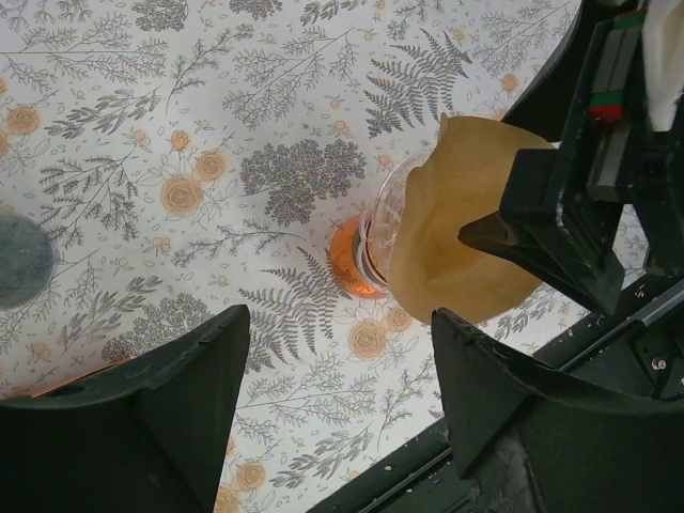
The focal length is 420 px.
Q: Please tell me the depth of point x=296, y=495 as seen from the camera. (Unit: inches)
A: 16.2 in.
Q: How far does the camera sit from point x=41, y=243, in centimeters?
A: 38.6 cm.
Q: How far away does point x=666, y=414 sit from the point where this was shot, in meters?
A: 0.042 m.
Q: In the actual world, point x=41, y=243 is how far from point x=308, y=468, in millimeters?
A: 336 mm.
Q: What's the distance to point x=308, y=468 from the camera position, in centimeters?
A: 41.5 cm.
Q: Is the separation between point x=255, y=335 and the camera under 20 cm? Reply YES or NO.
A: NO.
